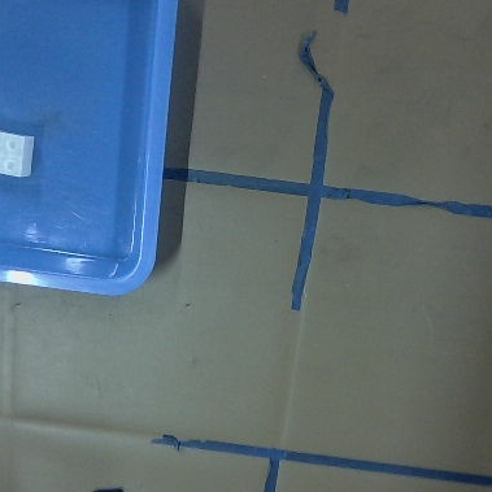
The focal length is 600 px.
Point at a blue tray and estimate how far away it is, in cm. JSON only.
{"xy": [48, 55], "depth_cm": 47.3}
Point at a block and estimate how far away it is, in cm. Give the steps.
Location: (5, 151)
Edges: (3, 174), (10, 133)
Apparent span = √((10 - 3)² + (174 - 133)²) = 42 px
Actual span ≈ 3.2 cm
Depth = focal length × actual span / apparent span = 600 × 3.2 / 42 = 45.7 cm
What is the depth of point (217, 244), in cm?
50.5
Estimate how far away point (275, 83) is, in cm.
47.1
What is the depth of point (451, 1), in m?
0.451
